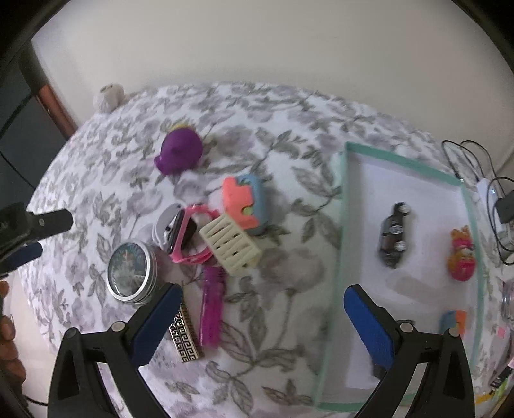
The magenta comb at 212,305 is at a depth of 17.0 centimetres.
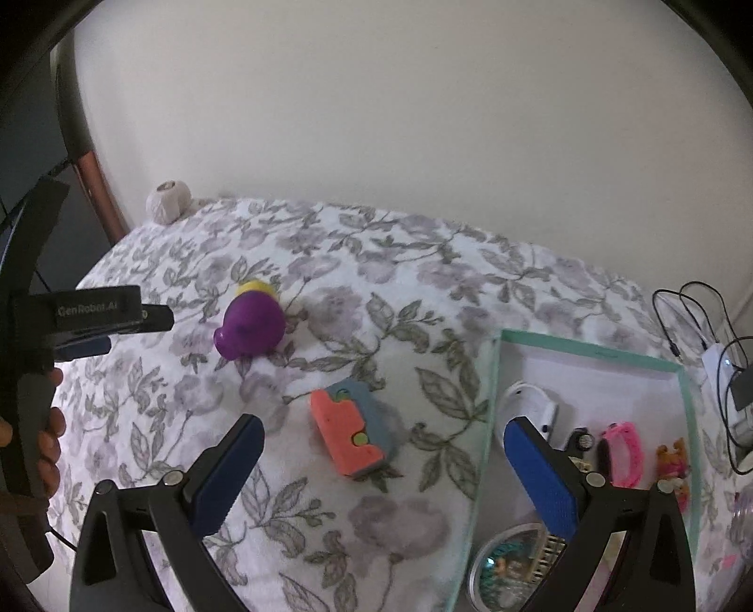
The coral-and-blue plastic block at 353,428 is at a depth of 19.1 centimetres.
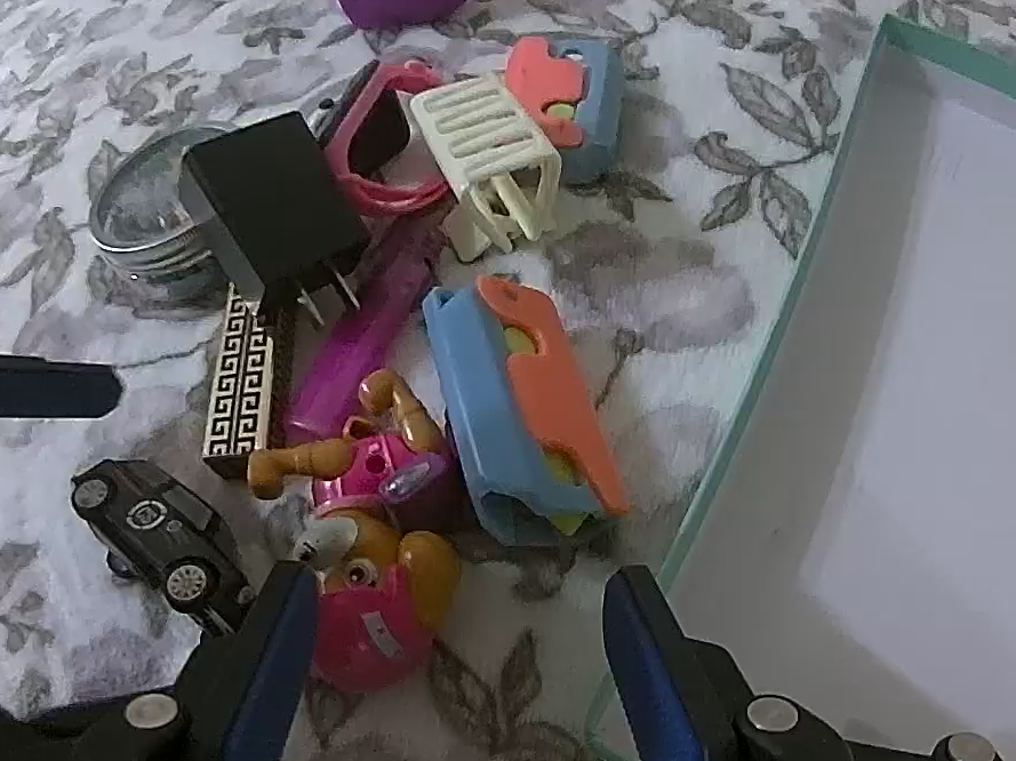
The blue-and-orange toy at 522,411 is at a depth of 16.2 centimetres.
